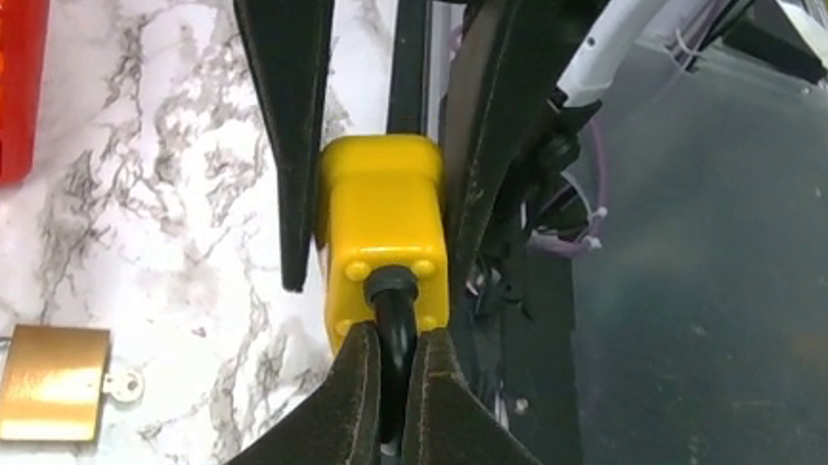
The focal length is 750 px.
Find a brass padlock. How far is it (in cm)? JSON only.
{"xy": [56, 381], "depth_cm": 41.0}
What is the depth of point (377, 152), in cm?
16.1
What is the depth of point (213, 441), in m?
0.440
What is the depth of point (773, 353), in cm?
64.2
